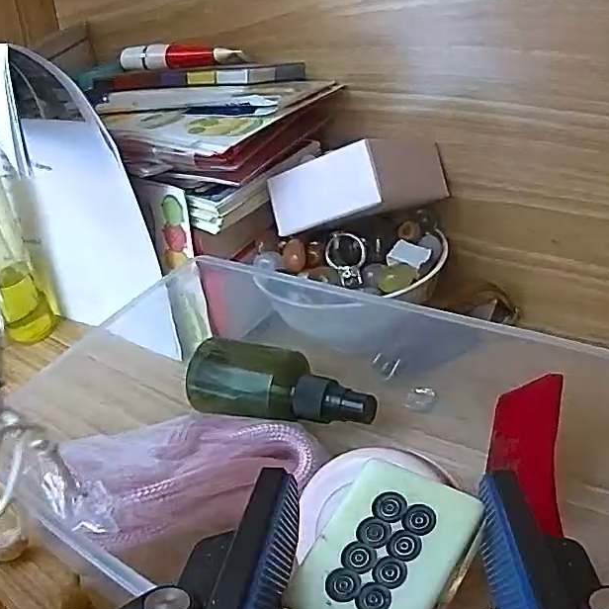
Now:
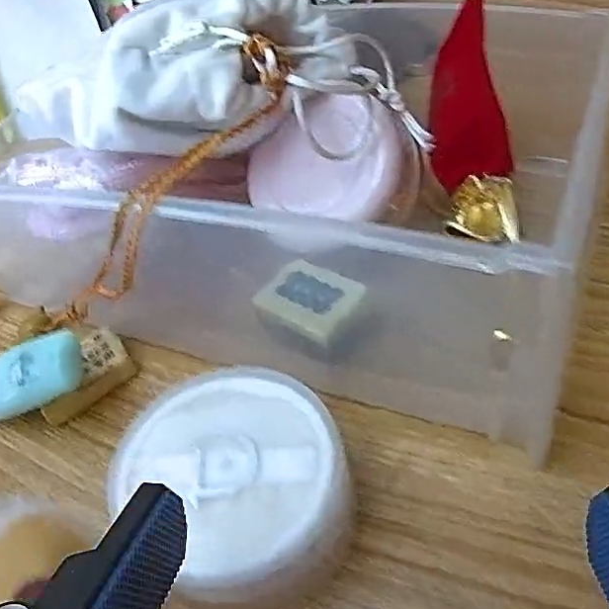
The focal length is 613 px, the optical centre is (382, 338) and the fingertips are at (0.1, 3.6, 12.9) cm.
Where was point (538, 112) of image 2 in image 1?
[602, 423]
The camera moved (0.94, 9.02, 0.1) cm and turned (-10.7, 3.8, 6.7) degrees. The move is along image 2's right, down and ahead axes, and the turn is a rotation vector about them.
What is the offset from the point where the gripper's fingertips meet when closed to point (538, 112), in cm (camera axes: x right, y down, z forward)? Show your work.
In image 1: (602, 423)
Lens distortion: too large to triangulate
Estimated depth: about 25.2 cm
Right of the camera: about 6.9 cm
Down from the camera: about -10.0 cm
Offset = (right, down, depth) - fingertips = (6.9, -10.0, 25.2) - (0.1, 3.6, 12.9) = (6.8, -13.6, 12.3) cm
Would closing now pinch that exact spot? no
